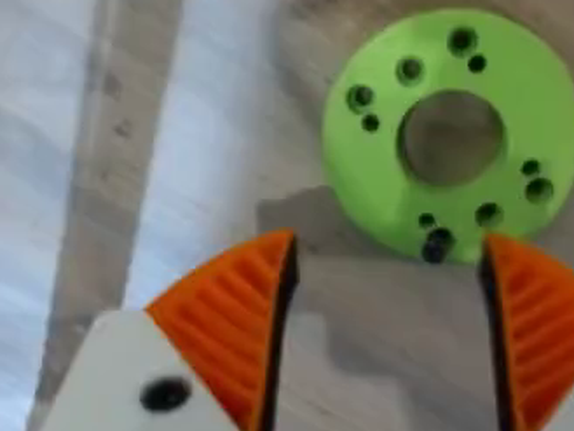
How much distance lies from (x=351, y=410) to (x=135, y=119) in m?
0.144

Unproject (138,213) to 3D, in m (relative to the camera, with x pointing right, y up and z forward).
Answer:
(-0.055, 0.001, 0.252)

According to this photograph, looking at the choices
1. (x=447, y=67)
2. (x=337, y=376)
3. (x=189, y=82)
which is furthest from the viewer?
(x=337, y=376)

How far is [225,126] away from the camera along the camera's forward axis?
23.5 cm

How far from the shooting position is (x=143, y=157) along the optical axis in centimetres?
24.5

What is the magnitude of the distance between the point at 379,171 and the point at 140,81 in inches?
3.62

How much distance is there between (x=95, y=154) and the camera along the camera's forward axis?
9.77 inches

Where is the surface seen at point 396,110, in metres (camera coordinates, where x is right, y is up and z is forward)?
(0.036, 0.034, 0.204)

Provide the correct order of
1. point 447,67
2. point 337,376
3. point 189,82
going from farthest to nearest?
point 337,376, point 189,82, point 447,67

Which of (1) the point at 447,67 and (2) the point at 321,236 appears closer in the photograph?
(1) the point at 447,67

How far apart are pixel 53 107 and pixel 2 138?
0.081 ft

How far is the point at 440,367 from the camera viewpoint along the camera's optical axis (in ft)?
0.817

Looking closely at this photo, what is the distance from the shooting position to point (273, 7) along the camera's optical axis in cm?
21.9

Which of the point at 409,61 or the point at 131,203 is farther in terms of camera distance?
the point at 131,203

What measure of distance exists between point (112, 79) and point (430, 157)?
11.6cm

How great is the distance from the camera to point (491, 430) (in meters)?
0.253

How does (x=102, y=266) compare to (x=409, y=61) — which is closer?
(x=409, y=61)

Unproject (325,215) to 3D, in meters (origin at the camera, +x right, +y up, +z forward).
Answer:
(0.015, 0.000, 0.238)

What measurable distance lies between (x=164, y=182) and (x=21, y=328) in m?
0.093

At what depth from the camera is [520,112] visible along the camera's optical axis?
0.640 ft

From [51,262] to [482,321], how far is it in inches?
6.73

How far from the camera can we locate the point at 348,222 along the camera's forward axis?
0.778 ft

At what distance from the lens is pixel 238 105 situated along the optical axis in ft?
0.759
